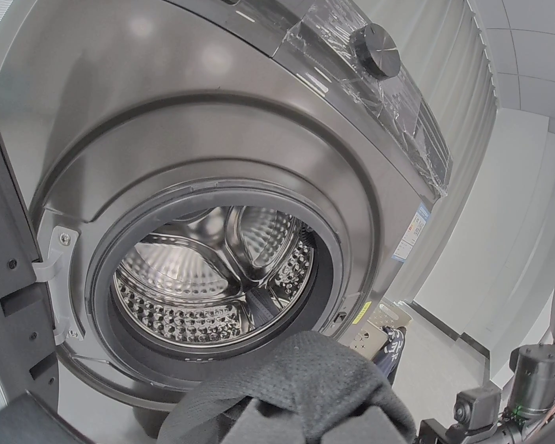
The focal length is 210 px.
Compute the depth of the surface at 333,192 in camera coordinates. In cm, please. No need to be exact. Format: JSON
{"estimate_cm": 24}
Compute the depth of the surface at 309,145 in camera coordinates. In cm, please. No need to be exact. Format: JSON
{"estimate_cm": 20}
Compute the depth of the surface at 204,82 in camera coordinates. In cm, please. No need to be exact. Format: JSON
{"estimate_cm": 14}
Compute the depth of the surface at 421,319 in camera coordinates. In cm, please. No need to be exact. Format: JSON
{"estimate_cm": 178}
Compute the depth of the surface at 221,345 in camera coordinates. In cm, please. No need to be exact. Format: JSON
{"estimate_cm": 34}
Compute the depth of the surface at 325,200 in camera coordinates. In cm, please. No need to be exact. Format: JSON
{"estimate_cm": 24}
